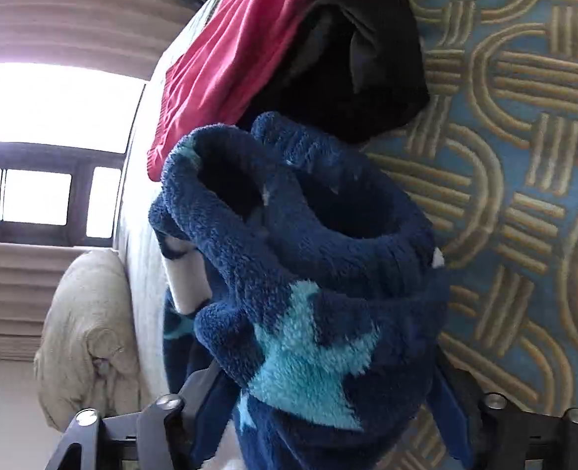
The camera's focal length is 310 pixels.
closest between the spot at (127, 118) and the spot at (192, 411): the spot at (192, 411)
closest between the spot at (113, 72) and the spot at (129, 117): the spot at (113, 72)
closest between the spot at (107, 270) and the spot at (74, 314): the spot at (74, 314)
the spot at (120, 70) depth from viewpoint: 1.8 m
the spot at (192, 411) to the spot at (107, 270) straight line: 1.2 m
